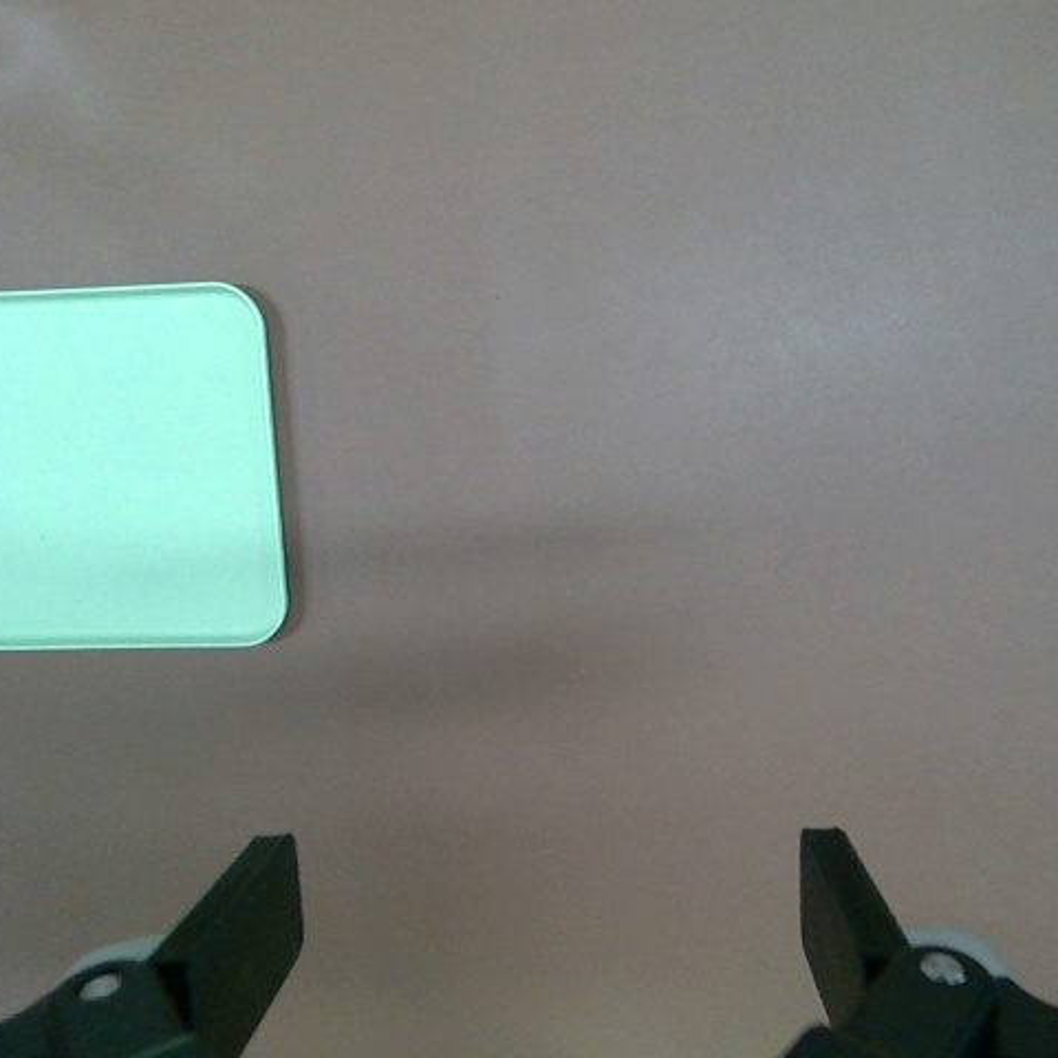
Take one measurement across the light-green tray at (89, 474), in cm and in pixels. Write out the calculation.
Physical size: about 26.7 cm
Opposite edges: (86, 289), (91, 646)
Size in the image = sqrt((91 - 86)^2 + (646 - 289)^2) = 357 px
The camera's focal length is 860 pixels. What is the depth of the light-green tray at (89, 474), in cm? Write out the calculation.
Distance = focal length * physical size / size in the image = 860 * 26.7 / 357 = 64.3 cm
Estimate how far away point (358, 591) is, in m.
0.635
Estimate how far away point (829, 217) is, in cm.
57.6
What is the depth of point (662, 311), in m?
0.592
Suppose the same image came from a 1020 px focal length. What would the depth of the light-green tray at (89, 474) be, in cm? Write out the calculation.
Distance = focal length * physical size / size in the image = 1020 * 26.7 / 357 = 76.3 cm
